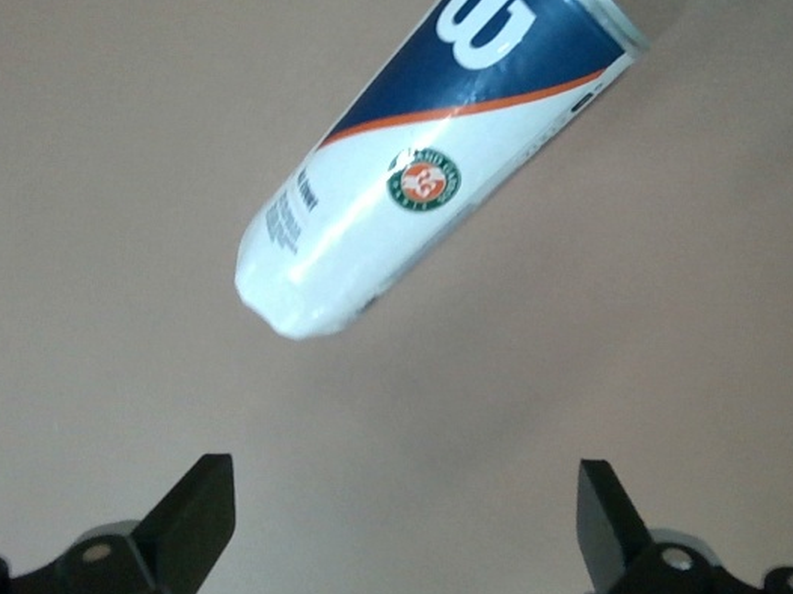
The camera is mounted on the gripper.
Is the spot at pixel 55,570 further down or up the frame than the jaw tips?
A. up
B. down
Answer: B
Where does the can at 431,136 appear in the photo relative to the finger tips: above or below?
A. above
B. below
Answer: A
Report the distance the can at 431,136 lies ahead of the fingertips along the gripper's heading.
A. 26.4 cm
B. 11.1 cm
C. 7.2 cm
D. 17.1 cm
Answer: C
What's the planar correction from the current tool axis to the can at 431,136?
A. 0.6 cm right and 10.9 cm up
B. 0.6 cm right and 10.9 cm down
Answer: A
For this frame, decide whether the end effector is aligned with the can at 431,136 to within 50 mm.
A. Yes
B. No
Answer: B
